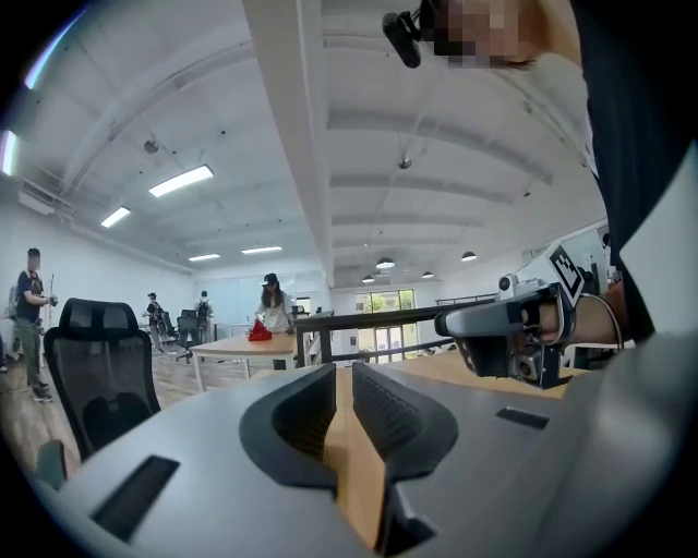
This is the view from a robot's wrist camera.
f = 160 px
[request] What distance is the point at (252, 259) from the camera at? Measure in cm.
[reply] 497.7
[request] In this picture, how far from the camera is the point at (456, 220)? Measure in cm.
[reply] 448.2
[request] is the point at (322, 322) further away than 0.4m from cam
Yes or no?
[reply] Yes
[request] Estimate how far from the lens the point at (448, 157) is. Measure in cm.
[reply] 246.1
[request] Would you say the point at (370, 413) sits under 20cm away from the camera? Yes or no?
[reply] Yes
